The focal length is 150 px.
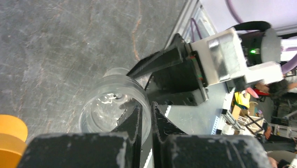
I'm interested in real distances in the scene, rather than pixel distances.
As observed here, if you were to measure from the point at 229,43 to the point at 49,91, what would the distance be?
12.33 inches

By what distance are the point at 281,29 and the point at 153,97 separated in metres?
0.67

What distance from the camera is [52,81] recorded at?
293 mm

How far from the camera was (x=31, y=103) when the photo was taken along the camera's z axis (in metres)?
0.27

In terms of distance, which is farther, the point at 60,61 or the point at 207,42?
the point at 60,61

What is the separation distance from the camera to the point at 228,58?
14.2 centimetres

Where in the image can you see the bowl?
(105, 112)

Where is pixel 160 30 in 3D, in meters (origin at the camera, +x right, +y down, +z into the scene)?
(0.028, -0.172, 0.479)

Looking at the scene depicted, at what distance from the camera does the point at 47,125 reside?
11.45 inches

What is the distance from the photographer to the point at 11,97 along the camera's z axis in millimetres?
255

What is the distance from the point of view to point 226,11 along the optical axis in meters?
0.61

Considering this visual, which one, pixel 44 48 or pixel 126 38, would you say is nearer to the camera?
pixel 44 48

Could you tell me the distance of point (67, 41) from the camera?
30.8cm

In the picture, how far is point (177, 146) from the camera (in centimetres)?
3.2

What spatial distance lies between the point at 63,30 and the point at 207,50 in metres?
0.28

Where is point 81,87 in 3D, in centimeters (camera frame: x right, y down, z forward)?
(-15.2, 0.8, 32.9)

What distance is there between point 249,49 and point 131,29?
11.76 inches

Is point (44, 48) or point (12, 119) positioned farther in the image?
point (44, 48)
